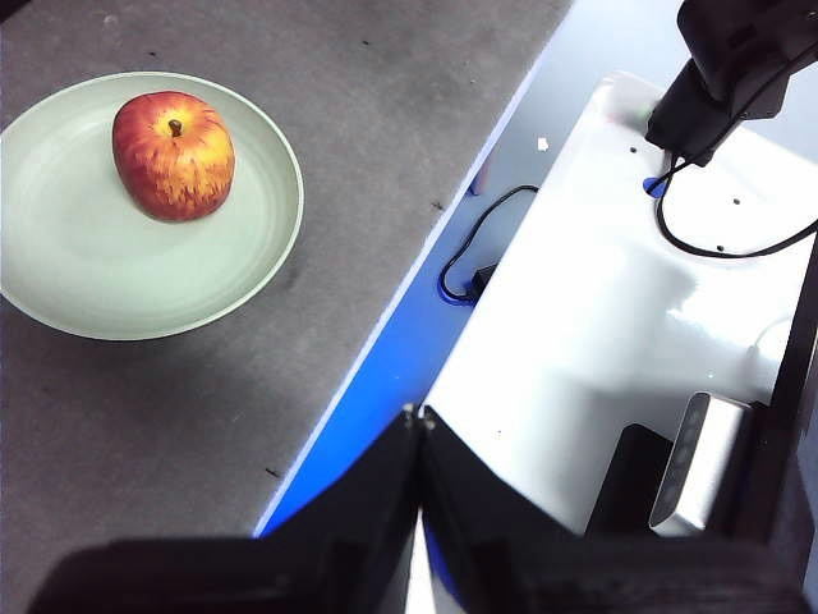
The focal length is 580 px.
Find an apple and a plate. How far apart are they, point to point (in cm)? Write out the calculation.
Apple: at (174, 159), depth ≈ 34.6 cm
Plate: at (97, 269), depth ≈ 36.2 cm
Offset in the image plane ≈ 8.4 cm
Depth offset = 36.2 − 34.6 = 1.6 cm
Straight-line distance = √(offset in the image plane² + depth offset²) = √(8.4² + 1.6²) = 8.6 cm
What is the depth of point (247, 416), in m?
0.351
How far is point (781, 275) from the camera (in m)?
0.442
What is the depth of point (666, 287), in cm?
42.4
